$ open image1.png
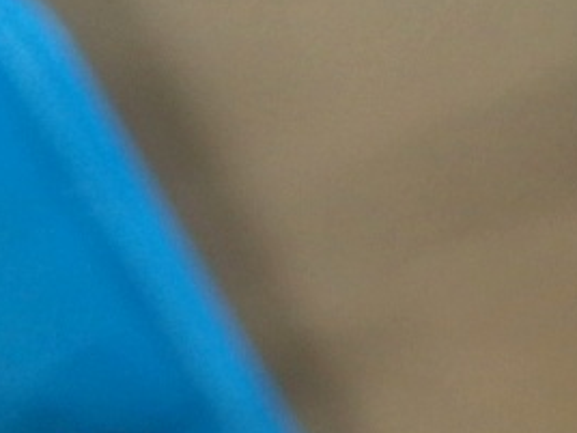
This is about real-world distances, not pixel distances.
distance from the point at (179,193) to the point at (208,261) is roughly 2.5cm
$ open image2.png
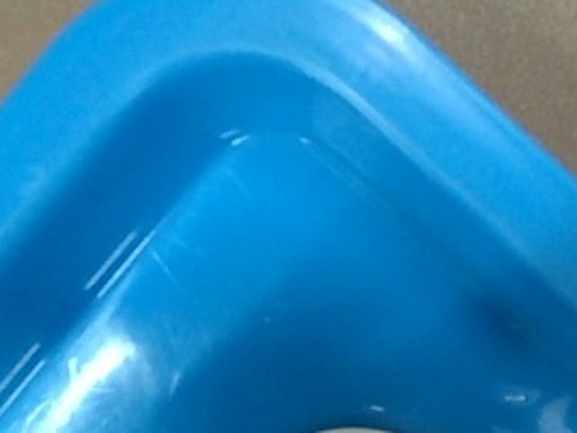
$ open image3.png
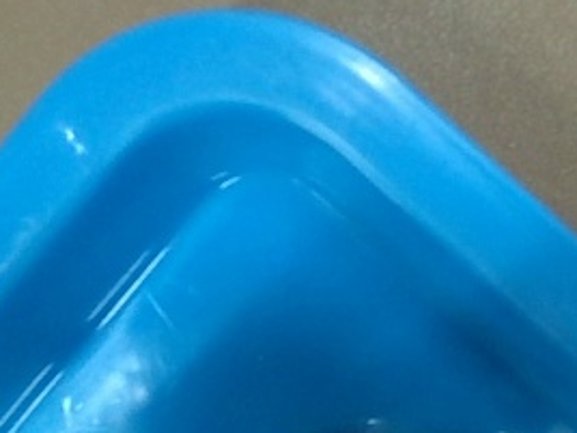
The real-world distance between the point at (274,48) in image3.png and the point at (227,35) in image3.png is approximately 0.6cm.
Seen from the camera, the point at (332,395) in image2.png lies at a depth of 14.7cm.
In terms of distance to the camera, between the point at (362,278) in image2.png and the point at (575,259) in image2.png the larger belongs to the point at (362,278) in image2.png.
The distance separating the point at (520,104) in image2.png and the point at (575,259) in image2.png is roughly 4.1cm.
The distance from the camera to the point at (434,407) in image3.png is 14.4cm.
